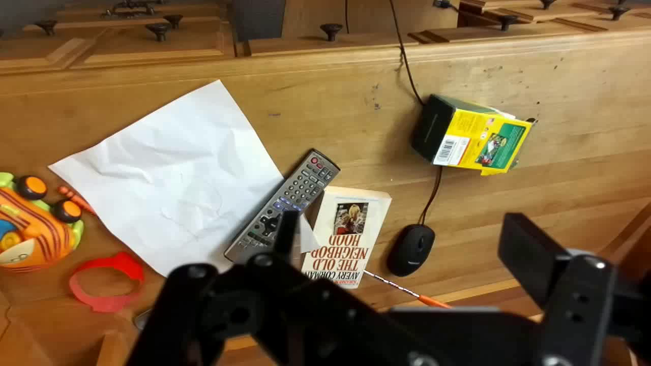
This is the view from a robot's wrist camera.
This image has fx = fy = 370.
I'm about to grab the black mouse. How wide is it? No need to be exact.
2 inches

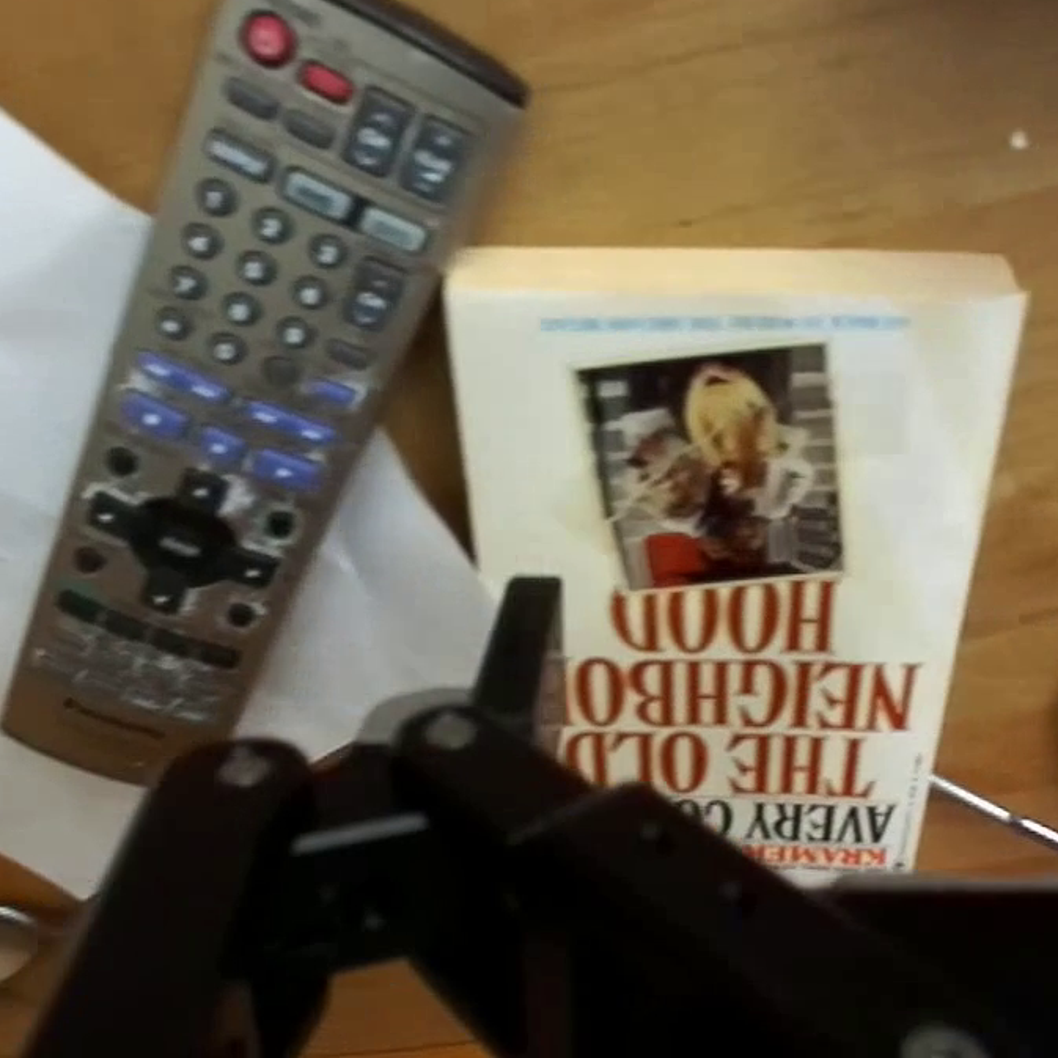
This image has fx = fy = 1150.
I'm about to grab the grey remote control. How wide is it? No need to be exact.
2 inches

